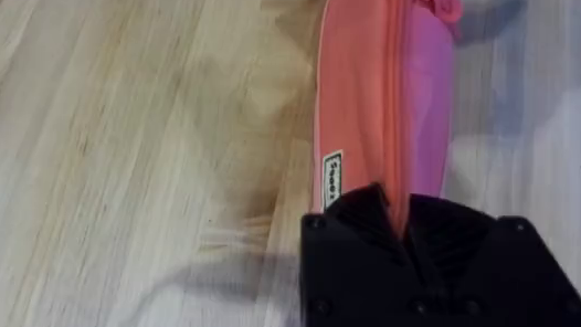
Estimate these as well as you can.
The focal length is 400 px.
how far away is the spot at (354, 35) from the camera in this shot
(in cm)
22.2 cm.
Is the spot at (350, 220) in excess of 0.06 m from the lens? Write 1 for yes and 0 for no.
1
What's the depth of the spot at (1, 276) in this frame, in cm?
27.2 cm.
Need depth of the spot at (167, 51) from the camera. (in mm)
320 mm.
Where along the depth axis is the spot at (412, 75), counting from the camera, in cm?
21.1 cm.
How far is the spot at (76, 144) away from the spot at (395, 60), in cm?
23.4 cm.
